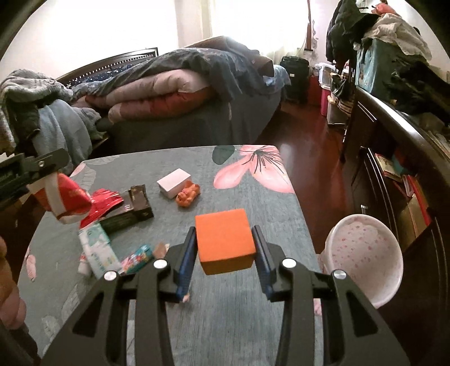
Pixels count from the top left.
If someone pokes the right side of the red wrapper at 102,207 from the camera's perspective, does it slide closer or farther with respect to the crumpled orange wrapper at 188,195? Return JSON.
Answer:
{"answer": "farther"}
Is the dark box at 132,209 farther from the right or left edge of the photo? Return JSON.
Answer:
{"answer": "right"}
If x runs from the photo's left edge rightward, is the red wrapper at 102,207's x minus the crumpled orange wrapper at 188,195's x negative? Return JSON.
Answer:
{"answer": "yes"}
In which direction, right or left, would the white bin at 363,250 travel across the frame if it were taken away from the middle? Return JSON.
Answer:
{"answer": "right"}
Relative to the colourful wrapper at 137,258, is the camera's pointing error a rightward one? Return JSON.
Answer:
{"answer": "yes"}
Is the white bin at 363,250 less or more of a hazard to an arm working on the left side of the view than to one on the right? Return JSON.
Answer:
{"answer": "less"}
